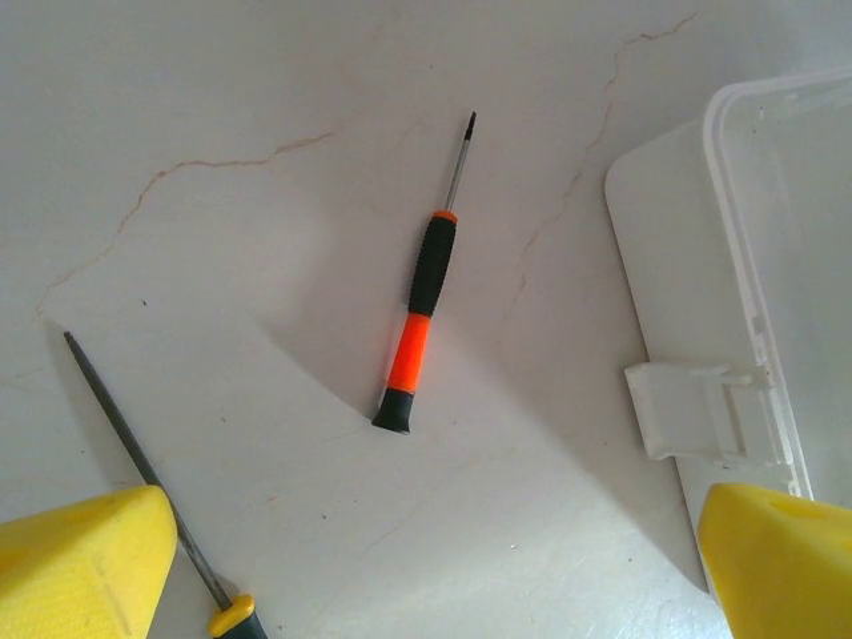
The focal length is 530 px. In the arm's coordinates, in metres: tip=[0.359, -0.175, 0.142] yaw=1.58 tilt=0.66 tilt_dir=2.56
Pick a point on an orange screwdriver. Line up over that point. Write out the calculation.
Orange screwdriver: at (416, 326)
Spot straight below the gripper: (311, 433)
Error right in the picture ≈ 0.040 m
Error up in the picture ≈ 0.043 m
Picture right, in the arm's axes = (cos(yaw), sin(yaw)) = (cos(1.58), sin(1.58)) = (-0.009, 1.000)
Picture up, in the arm's axes = (-sin(yaw), cos(yaw)) = (-1.000, -0.009)
Move = error right * picture right + error up * picture up = 0.040 * (-0.009, 1.000) + 0.043 * (-1.000, -0.009) = (-0.043, 0.040) m
Target = tip + move = (0.359, -0.175) + (-0.043, 0.040) = (0.316, -0.135) m
Distance to move = sqrt((-0.043)^2 + 0.040^2) = 0.059 m
Lined up before the move (within 0.02 m)? 0.059 >= 0.02, so no
